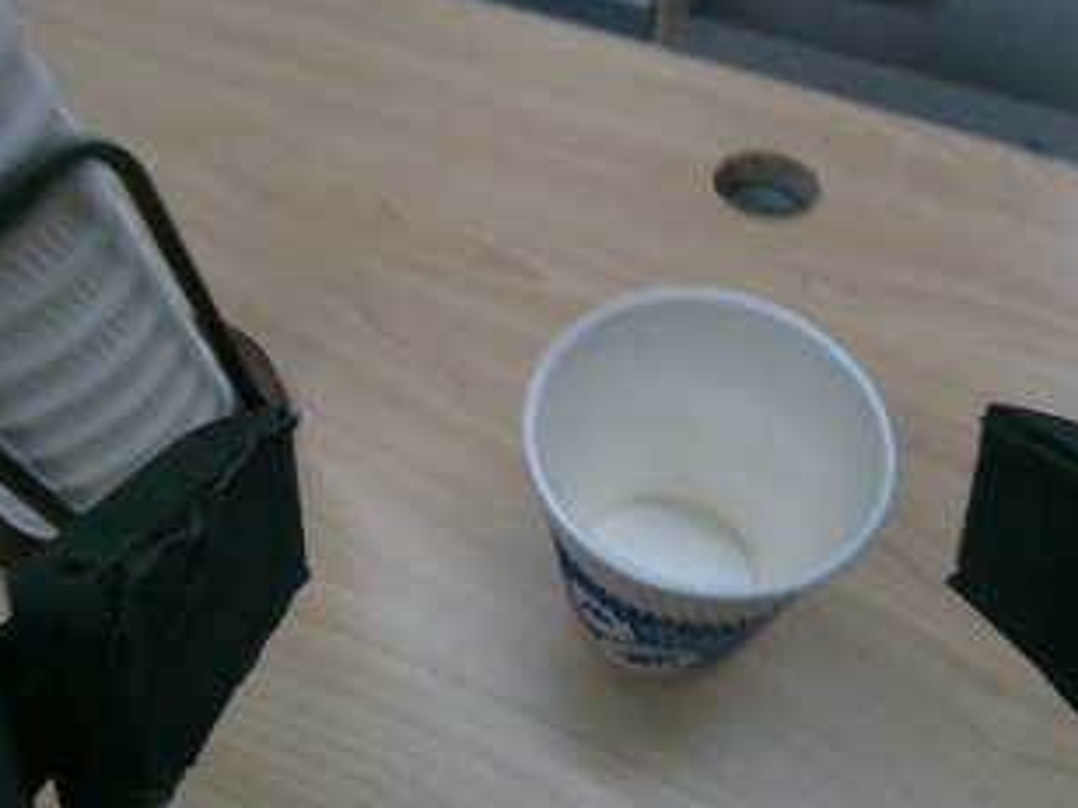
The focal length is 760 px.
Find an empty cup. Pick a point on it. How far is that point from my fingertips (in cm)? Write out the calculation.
Where the fingertips would meet: at (622, 432), depth ≈ 11.2 cm
Empty cup: at (705, 477), depth ≈ 23.7 cm
Forward = object depth - fingertip depth = 23.7 - 11.2 = 12.5 cm
Right of the fingertips ≈ 3.6 cm
Down from the fingertips ≈ 2.2 cm
Distance = √(forward² + right² + down²) = √(12.5² + 3.6² + 2.2²) = 13.2 cm
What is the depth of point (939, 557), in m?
0.241
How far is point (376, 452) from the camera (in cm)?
26.6
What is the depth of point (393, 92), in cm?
39.9
